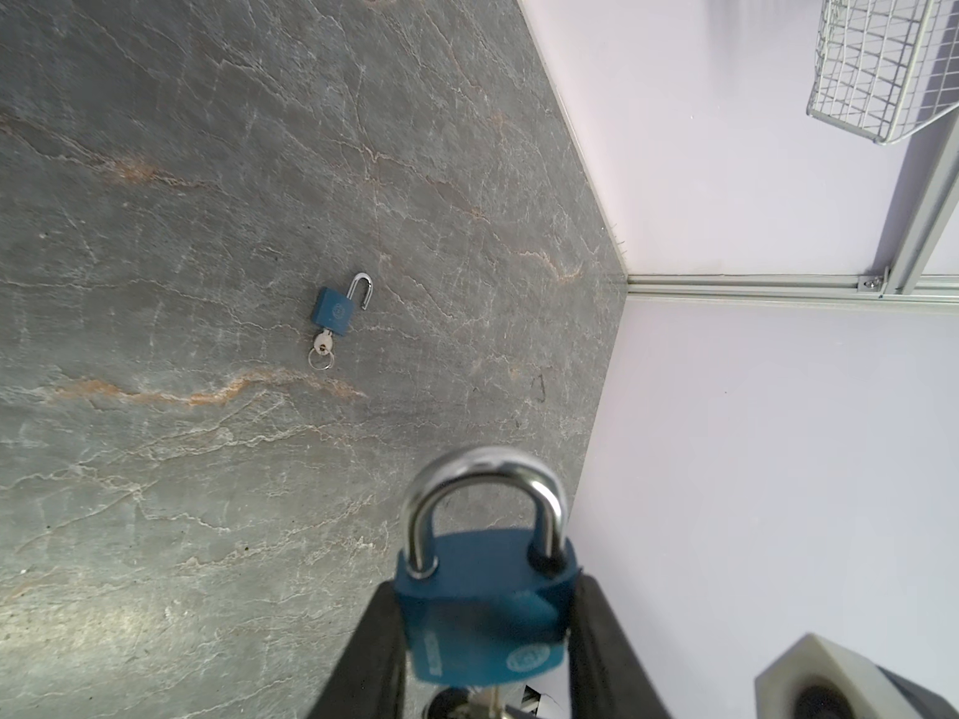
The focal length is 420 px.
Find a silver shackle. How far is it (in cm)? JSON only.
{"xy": [492, 464], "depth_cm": 7.5}
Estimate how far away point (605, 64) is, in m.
0.496
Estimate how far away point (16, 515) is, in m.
0.185
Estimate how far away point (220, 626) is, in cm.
26.2
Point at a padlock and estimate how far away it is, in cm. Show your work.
Position in the image: (484, 585)
Endpoints: (461, 450), (507, 681)
Span in the image = sqrt((507 - 461)^2 + (681 - 450)^2) = 236 px
Physical span ≈ 4.7 cm
Distance = focal length * physical span / span in the image = 420 * 4.7 / 236 = 8.4 cm
